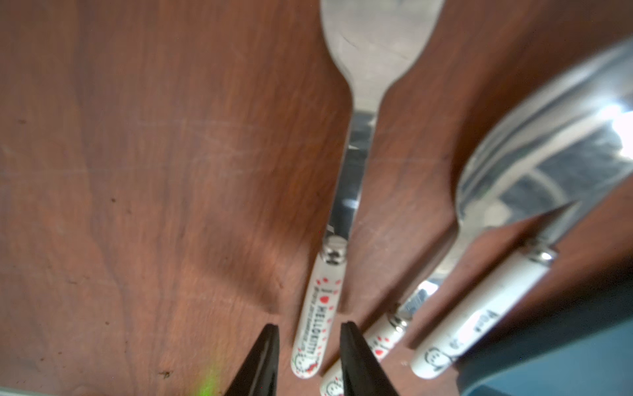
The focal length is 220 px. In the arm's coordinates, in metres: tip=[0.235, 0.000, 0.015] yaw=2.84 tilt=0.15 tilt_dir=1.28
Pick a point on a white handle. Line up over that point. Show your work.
White handle: pixel (313, 325)
Where the gripper would land: (313, 324)
Gap right in the picture ~ 0.000 m
Gap up in the picture ~ 0.007 m
Picture right, in the arm's axes = (cos(yaw), sin(yaw)) = (cos(2.84), sin(2.84)) = (-0.955, 0.297)
Picture up, in the arm's axes = (-sin(yaw), cos(yaw)) = (-0.297, -0.955)
Move = gap right * picture right + gap up * picture up = 0.000 * (-0.955, 0.297) + 0.007 * (-0.297, -0.955) = (-0.002, -0.007) m
Target = tip + move = (0.235, 0.000) + (-0.002, -0.007) = (0.233, -0.007) m
Length of the move = sqrt((-0.002)**2 + (-0.007)**2) = 0.007 m
Lined up already (within 0.02 m)? 0.007 < 0.02, so yes
